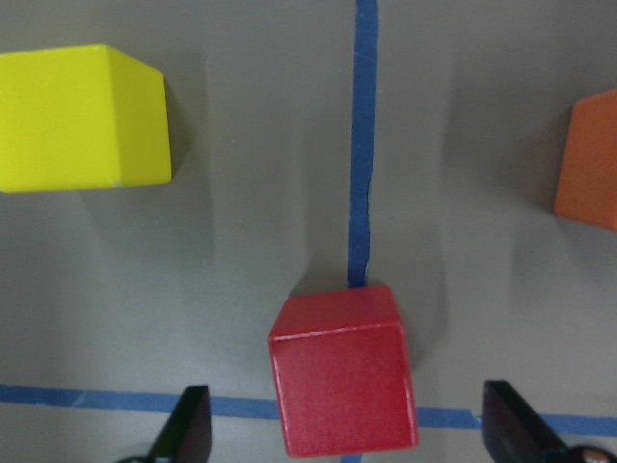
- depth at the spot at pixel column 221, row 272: 0.210 m
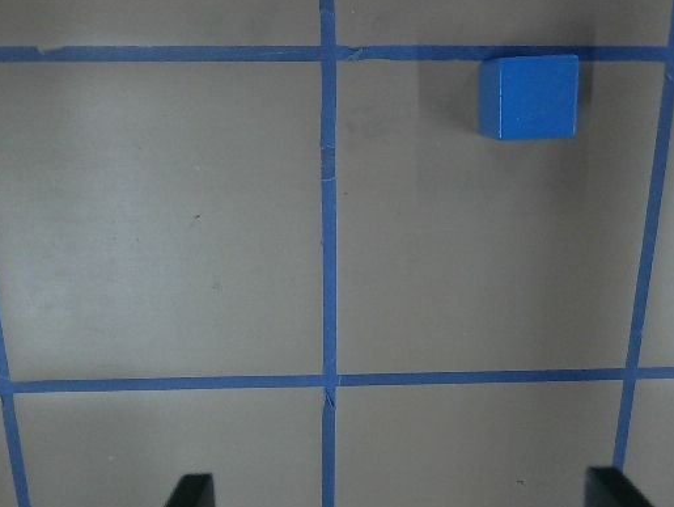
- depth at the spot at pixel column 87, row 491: 0.491 m
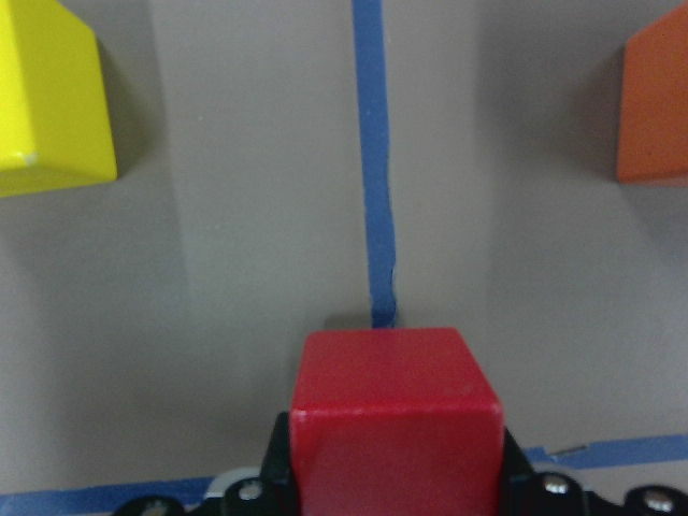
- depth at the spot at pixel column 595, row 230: 0.174 m
